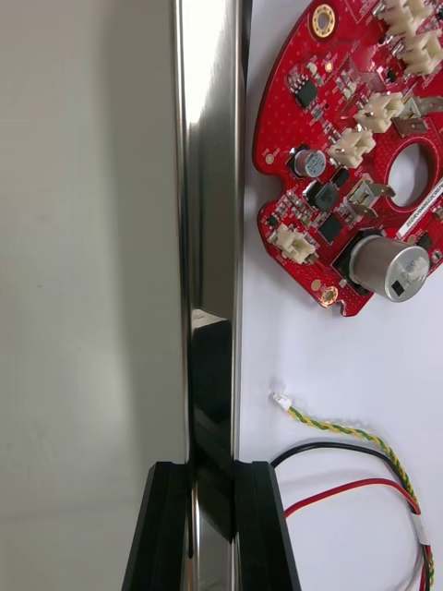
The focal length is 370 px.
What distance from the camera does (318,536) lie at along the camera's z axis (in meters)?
0.170

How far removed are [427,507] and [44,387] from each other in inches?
7.54

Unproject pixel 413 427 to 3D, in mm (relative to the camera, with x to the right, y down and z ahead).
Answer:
(90, 59, 162)

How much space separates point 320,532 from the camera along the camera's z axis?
0.169 meters

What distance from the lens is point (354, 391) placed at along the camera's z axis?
0.148m

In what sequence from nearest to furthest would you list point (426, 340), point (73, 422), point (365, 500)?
point (73, 422)
point (426, 340)
point (365, 500)

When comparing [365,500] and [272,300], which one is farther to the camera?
[365,500]

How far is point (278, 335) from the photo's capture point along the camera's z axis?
13.3 cm

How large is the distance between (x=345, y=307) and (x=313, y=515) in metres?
0.102

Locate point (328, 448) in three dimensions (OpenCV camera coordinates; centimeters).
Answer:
(4.9, 6.5, 15.5)

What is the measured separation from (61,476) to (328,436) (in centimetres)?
10.6

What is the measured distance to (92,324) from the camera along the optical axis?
0.394 feet

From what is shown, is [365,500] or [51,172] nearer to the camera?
[51,172]

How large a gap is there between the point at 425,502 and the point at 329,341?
11.5 cm

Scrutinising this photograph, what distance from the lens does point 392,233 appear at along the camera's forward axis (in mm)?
128

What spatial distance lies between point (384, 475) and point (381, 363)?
0.061m

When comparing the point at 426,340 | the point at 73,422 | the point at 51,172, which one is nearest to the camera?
the point at 51,172

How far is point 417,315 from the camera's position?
0.472ft

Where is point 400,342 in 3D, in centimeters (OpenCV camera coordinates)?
(7.5, 1.9, 14.6)

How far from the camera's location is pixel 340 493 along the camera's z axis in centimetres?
16.4

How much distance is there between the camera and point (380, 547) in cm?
18.3

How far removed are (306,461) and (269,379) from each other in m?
0.046

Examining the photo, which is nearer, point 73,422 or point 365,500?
point 73,422
